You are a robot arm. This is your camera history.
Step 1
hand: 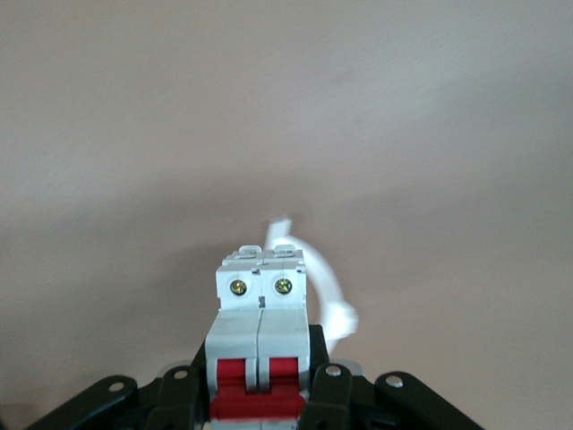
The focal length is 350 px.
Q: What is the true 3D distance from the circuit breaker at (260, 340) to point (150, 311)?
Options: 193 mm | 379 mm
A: 193 mm
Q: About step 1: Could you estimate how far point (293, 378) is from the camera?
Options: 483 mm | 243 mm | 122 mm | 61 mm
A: 122 mm
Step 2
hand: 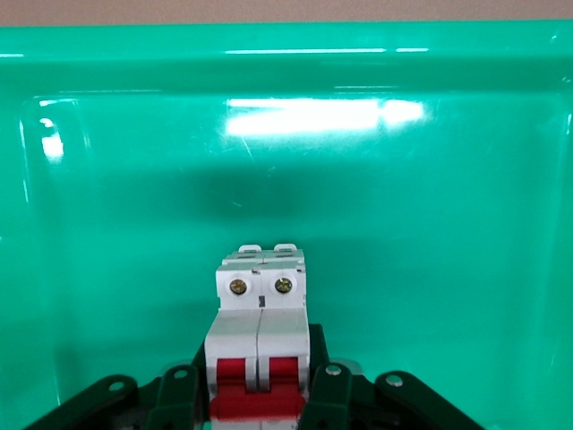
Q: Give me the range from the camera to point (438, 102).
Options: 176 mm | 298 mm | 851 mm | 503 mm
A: 176 mm
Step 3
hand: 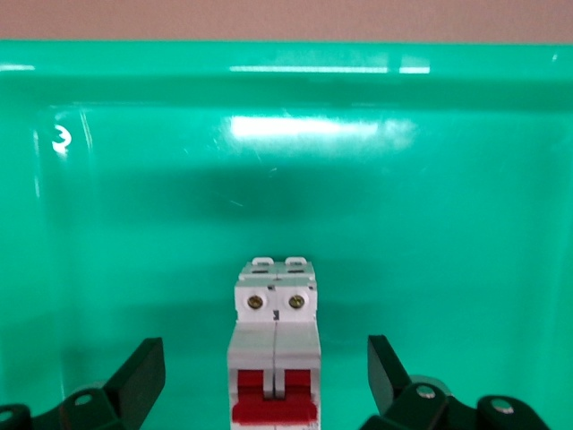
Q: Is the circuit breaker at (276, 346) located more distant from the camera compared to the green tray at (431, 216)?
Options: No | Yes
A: No
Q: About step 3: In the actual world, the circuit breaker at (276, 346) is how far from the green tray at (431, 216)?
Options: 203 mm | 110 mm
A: 110 mm
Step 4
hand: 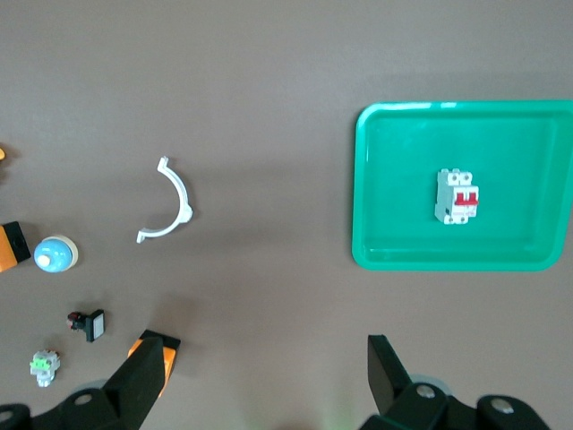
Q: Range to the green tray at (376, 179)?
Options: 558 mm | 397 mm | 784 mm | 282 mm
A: 558 mm
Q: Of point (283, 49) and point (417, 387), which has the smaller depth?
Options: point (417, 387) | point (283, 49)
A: point (417, 387)
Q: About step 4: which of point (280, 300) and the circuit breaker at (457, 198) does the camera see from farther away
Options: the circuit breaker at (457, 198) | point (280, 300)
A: point (280, 300)
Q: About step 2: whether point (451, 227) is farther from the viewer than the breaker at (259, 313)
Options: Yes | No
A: Yes
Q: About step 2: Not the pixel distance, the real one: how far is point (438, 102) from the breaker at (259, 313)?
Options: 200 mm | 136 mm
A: 136 mm
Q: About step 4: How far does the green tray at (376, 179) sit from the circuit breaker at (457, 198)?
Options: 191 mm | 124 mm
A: 124 mm
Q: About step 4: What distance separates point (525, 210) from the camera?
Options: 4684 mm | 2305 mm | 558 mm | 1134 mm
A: 558 mm
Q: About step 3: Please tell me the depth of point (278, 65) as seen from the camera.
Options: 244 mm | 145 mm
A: 145 mm
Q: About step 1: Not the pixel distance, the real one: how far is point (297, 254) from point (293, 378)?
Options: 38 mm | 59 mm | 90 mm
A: 59 mm
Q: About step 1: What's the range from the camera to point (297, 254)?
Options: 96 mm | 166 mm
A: 166 mm
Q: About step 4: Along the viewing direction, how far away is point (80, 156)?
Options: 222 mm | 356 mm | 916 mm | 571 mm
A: 571 mm
